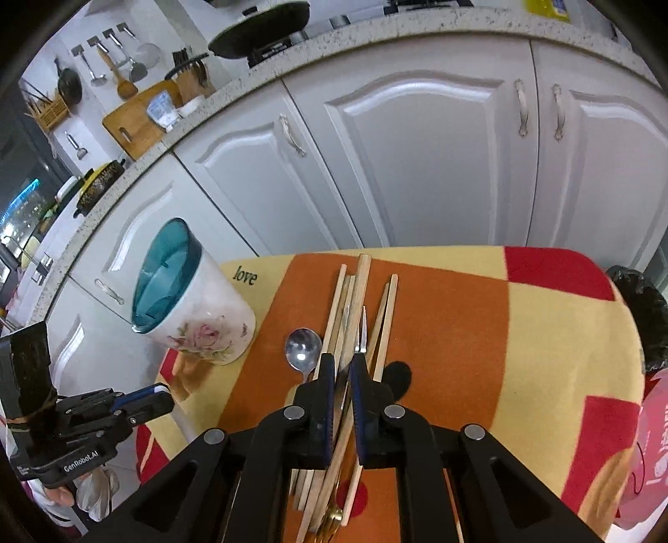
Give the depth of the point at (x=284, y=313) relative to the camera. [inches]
Its depth is about 11.5 in.
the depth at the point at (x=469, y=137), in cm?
I'd estimate 34.8 cm.
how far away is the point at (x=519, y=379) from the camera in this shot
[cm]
15.9 cm.
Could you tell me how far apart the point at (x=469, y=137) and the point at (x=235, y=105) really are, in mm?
Looks like 477 mm.
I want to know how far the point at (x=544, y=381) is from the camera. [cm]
It's 14.7 cm away.
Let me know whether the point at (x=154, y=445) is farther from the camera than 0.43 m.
Nope
